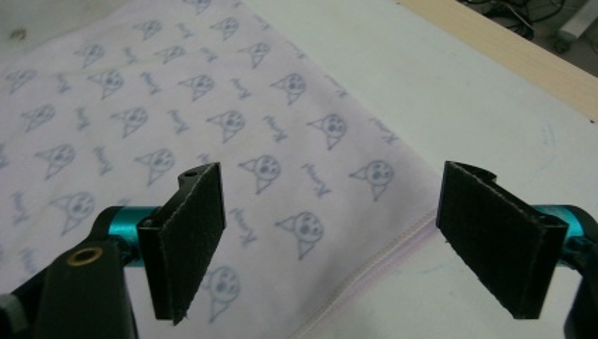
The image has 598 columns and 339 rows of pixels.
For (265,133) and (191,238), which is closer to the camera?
(191,238)

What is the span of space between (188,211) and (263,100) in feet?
0.61

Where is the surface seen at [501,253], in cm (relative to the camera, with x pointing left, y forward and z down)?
(-5.1, 7.7, 2.1)

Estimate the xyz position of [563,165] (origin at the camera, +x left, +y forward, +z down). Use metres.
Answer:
(-0.186, 0.214, -0.002)

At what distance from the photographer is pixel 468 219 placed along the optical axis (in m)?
0.09

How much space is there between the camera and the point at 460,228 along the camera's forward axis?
0.303ft

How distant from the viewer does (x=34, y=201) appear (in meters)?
0.22

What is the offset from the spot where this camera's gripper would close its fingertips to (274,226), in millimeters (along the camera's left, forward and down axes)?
(25, 87, 31)

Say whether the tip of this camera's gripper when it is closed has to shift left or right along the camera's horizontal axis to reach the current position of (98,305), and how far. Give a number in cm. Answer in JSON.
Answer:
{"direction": "left", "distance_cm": 4.2}

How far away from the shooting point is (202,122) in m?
0.25

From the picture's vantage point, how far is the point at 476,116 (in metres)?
0.24

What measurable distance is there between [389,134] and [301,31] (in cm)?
14.5

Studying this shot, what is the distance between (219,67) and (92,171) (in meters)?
0.14

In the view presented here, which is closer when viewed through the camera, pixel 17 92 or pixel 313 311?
pixel 313 311

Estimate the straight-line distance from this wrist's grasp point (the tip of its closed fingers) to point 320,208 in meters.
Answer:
0.10

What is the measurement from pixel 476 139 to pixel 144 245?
23.4cm

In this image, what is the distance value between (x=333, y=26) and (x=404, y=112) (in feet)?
0.40

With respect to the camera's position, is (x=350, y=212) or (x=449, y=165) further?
(x=350, y=212)

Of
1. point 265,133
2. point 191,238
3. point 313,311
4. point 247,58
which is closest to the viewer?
point 191,238

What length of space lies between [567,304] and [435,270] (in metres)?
0.07

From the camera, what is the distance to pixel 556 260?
67 mm

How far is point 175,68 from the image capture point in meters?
0.28

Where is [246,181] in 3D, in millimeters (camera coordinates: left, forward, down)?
(37, 217, 9)

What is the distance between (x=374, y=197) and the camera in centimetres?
20.7

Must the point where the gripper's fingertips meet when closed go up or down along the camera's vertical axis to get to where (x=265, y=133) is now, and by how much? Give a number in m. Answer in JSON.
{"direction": "up", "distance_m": 0.034}

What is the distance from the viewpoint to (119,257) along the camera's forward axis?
0.06m

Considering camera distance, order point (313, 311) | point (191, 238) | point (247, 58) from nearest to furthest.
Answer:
point (191, 238) → point (313, 311) → point (247, 58)
